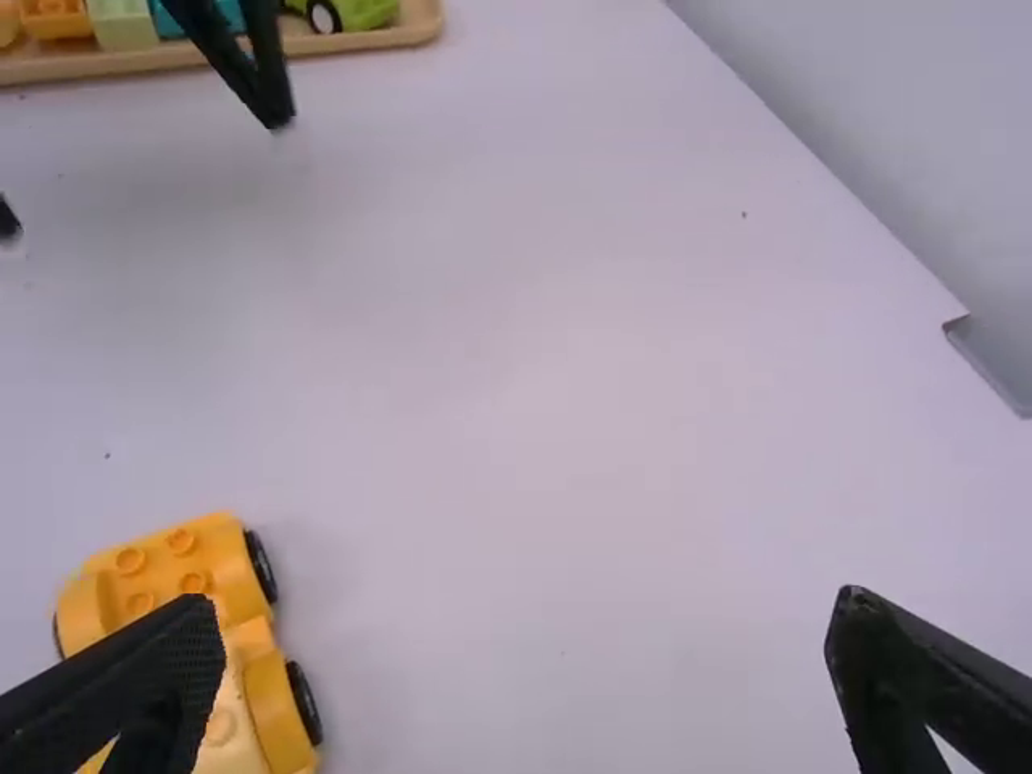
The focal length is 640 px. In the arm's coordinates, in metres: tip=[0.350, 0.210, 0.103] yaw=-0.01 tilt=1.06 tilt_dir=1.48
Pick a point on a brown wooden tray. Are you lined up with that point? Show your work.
Brown wooden tray: pixel (29, 60)
Where the gripper would land if it went straight down: (463, 735)
Offset right in the image ≈ -0.255 m
Offset up in the image ≈ 0.323 m
Image right, in the arm's axes = (cos(yaw), sin(yaw)) = (cos(-0.01), sin(-0.01)) = (1.000, -0.010)
Image up, in the arm's axes = (-sin(yaw), cos(yaw)) = (0.010, 1.000)
Move = offset right · image right + offset up · image up = -0.255 · (1.000, -0.010) + 0.323 · (0.010, 1.000) = (-0.252, 0.326) m
Target = tip + move = (0.350, 0.210) + (-0.252, 0.326) = (0.098, 0.536) m
Length of the move = √((-0.252)² + 0.326²) = 0.412 m
Lined up (within 0.02 m)? 0.412 ≥ 0.02, so no
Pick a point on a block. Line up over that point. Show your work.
Block: pixel (123, 28)
Where the gripper would land if it went straight down: (463, 735)
Offset right in the image ≈ -0.215 m
Offset up in the image ≈ 0.354 m
Image right, in the arm's axes = (cos(yaw), sin(yaw)) = (cos(-0.01), sin(-0.01)) = (1.000, -0.010)
Image up, in the arm's axes = (-sin(yaw), cos(yaw)) = (0.010, 1.000)
Move = offset right · image right + offset up · image up = -0.215 · (1.000, -0.010) + 0.354 · (0.010, 1.000) = (-0.211, 0.356) m
Target = tip + move = (0.350, 0.210) + (-0.211, 0.356) = (0.139, 0.566) m
Length of the move = √((-0.211)² + 0.356²) = 0.414 m
Lined up before moving (within 0.02 m)? 0.414 ≥ 0.02, so no
